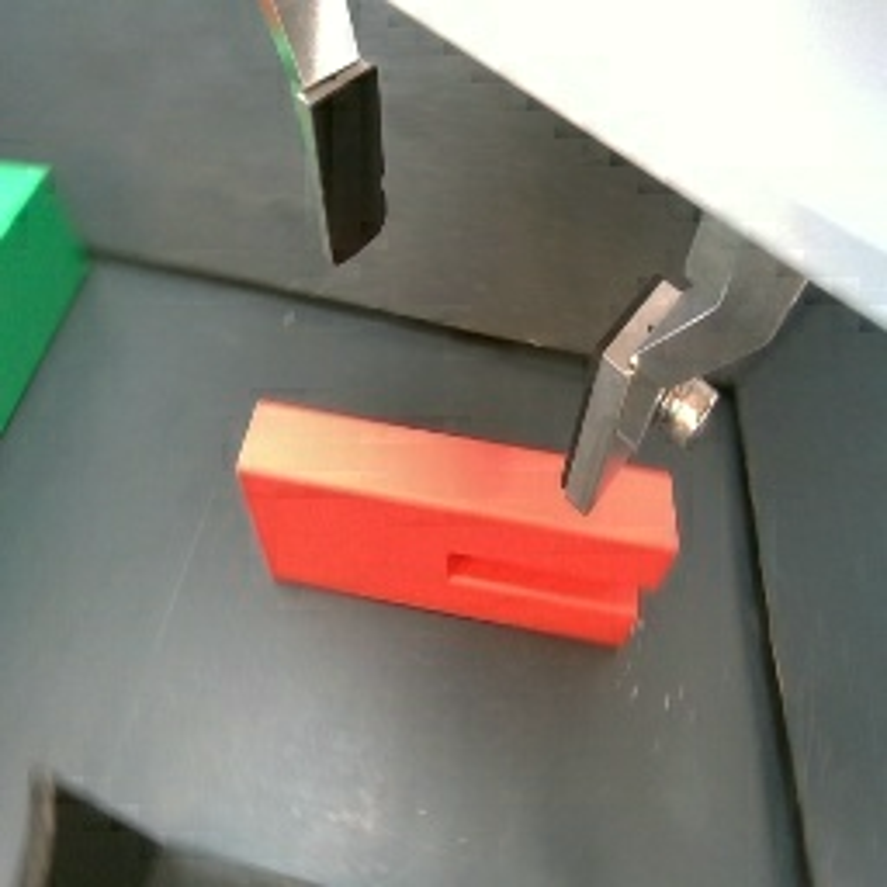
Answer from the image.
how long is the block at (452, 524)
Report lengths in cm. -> 14.8 cm
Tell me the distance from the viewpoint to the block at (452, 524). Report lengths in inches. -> 7.4 in
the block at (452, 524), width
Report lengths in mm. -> 62 mm
